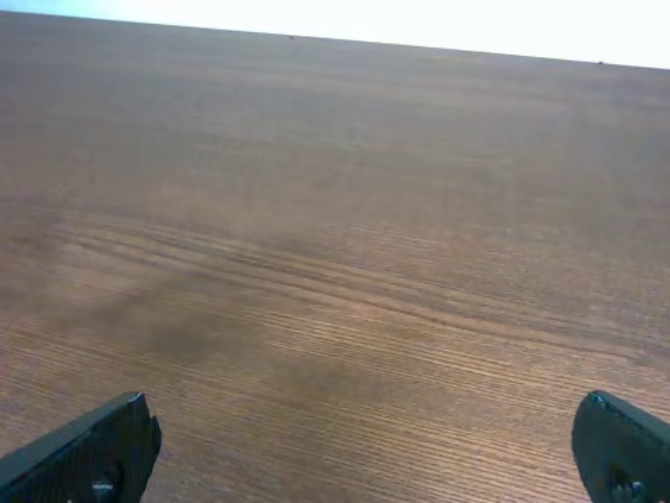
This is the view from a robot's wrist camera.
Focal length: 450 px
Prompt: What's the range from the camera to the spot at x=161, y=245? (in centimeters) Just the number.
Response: 33.2

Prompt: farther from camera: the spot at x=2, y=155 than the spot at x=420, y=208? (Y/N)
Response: Y

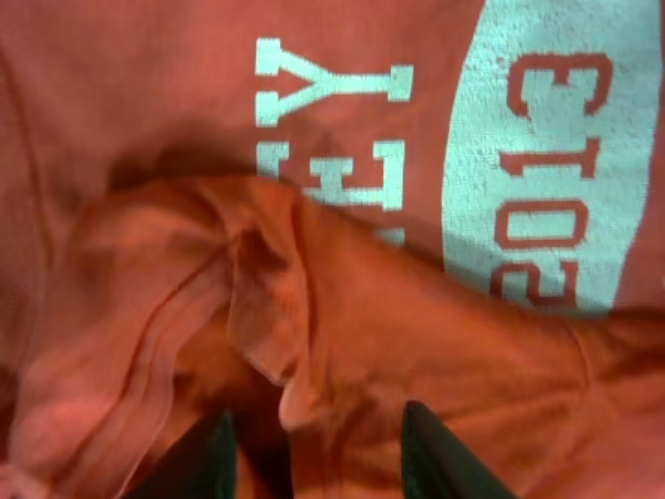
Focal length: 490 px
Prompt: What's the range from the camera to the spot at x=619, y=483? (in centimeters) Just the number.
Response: 17.8

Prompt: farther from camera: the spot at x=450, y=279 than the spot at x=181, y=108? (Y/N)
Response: Y

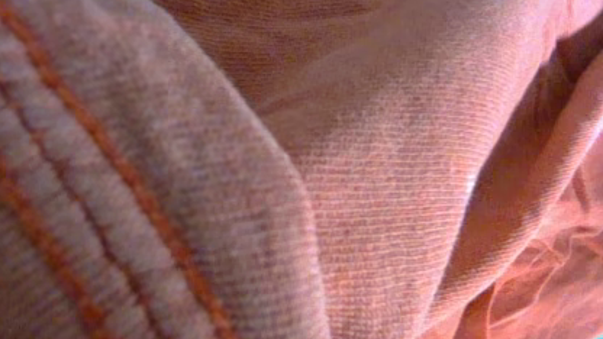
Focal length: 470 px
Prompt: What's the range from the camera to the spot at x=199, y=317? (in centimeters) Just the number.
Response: 6.9

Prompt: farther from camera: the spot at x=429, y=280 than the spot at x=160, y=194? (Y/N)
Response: Y

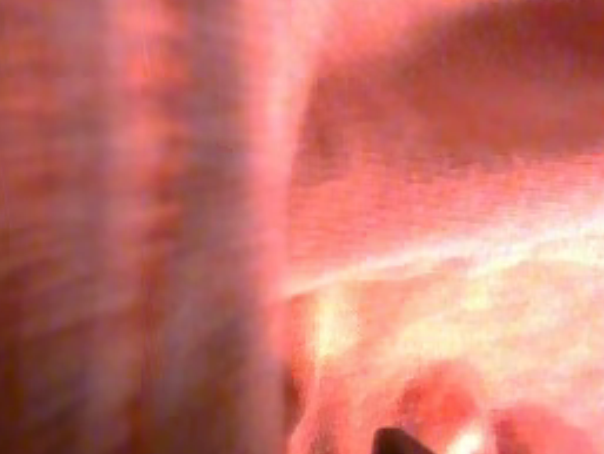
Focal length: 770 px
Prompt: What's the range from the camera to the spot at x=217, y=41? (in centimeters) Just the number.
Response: 8.6

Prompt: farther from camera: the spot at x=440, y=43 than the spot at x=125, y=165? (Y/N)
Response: Y

